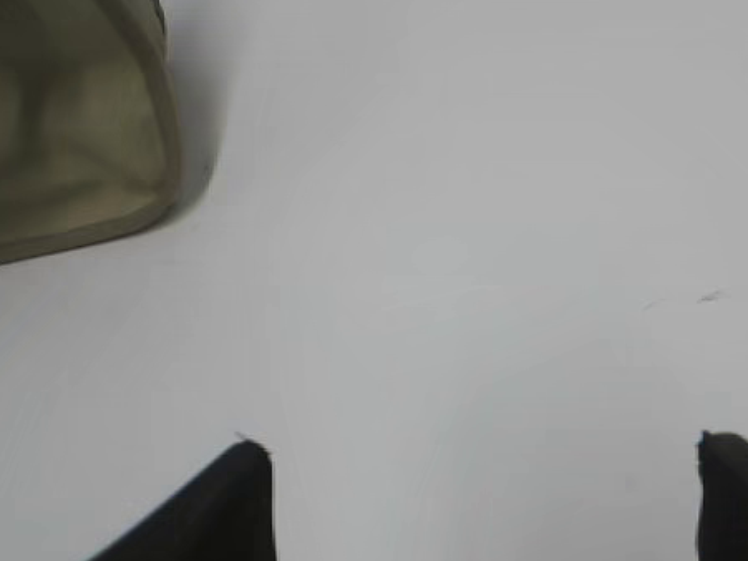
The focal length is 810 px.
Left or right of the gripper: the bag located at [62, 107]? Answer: left
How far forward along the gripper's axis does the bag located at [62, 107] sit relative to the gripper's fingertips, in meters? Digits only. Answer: 0.341
